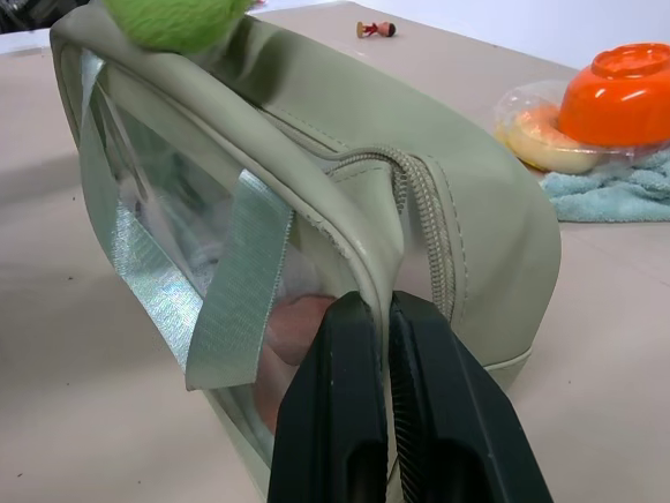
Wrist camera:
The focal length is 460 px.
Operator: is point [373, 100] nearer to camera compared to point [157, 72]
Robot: no
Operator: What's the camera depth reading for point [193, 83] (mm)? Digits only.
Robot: 122
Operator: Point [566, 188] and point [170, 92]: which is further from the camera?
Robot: point [566, 188]
